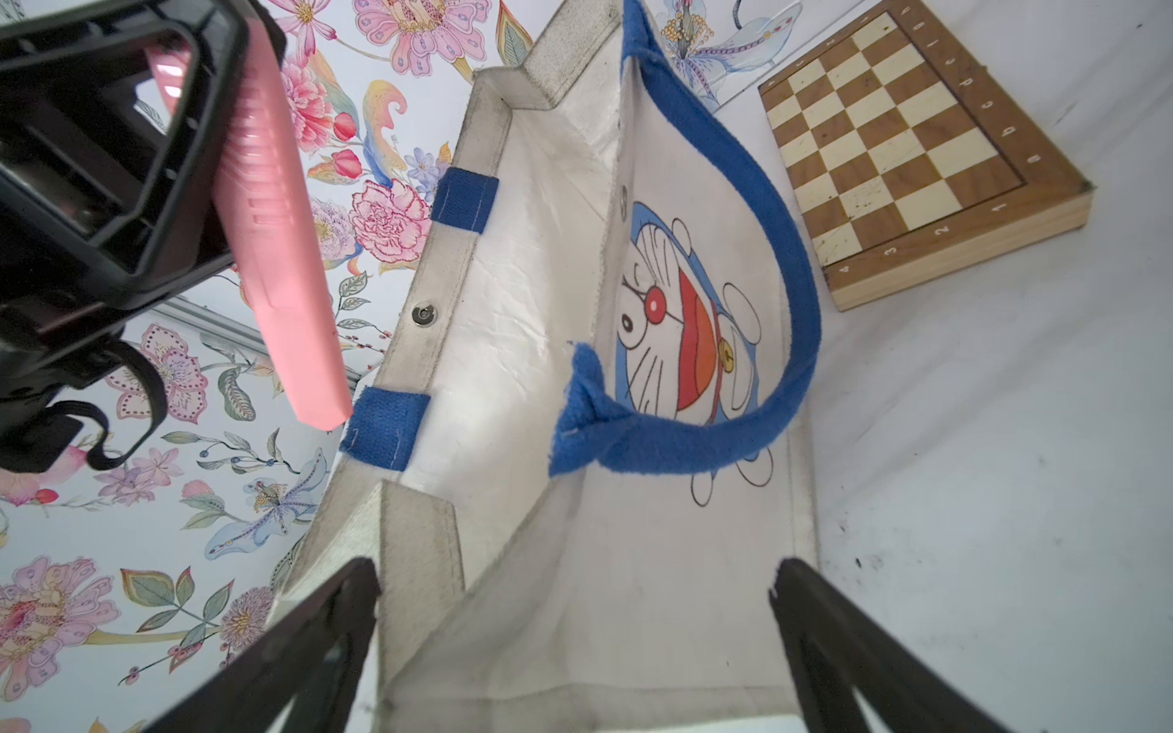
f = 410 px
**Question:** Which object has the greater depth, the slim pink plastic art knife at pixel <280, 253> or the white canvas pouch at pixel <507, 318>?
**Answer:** the white canvas pouch

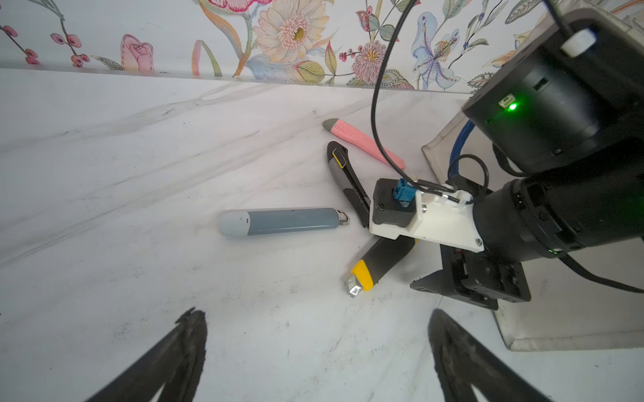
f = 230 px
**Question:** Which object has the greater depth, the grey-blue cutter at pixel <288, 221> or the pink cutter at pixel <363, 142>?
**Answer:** the pink cutter

